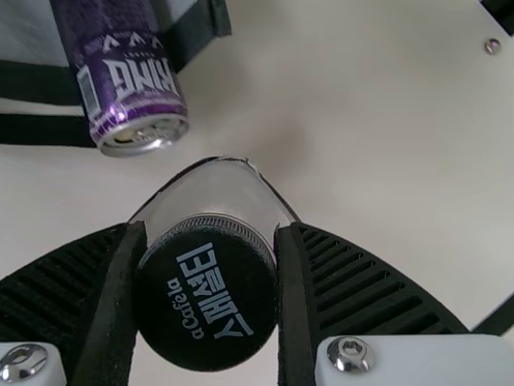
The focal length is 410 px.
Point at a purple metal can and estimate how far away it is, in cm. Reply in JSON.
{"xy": [137, 113], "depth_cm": 20.6}
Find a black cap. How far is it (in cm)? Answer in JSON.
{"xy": [205, 292], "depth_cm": 10.1}
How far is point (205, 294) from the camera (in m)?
0.10
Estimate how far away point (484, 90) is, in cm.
33.3
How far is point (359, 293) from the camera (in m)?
0.09
